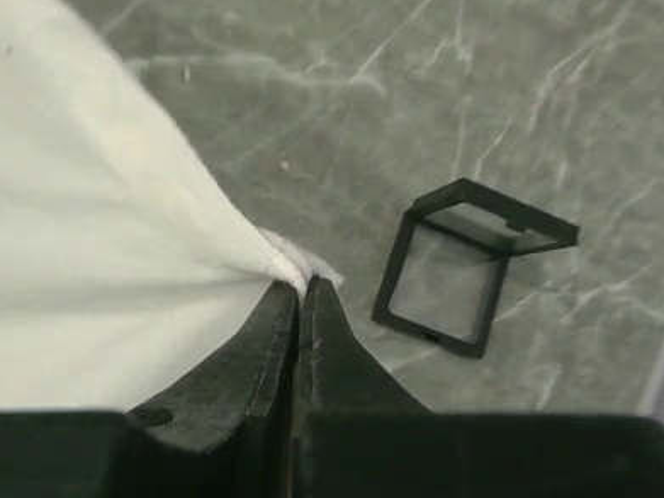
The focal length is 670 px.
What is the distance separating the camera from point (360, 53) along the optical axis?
0.405 meters

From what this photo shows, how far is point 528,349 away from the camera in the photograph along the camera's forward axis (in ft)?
1.346

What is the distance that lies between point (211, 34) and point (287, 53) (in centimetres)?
4.6

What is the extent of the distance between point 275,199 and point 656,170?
10.30 inches

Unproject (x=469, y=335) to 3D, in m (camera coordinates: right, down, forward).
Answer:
(0.081, 0.051, 0.400)

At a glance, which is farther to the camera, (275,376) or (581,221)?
(581,221)

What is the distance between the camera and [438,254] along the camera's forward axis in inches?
15.83

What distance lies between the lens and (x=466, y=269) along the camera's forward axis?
1.329 ft

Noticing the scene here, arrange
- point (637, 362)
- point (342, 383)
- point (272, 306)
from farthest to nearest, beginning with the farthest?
1. point (637, 362)
2. point (272, 306)
3. point (342, 383)

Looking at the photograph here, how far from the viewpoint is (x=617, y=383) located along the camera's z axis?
42.3cm

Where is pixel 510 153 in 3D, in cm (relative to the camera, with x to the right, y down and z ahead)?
(11.3, -6.1, 42.3)

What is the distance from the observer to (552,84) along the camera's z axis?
43.7 centimetres

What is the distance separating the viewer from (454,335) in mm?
398

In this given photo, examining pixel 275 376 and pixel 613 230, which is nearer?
pixel 275 376

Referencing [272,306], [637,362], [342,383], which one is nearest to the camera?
[342,383]

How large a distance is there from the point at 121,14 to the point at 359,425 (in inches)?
15.13

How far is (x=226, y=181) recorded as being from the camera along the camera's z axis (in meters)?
0.375

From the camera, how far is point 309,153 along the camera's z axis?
0.389m

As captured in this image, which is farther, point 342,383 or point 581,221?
point 581,221

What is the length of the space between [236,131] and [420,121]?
114 millimetres

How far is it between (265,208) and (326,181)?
40mm

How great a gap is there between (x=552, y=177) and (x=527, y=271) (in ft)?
0.211

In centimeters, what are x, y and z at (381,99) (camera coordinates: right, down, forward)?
(3.0, -9.1, 40.5)
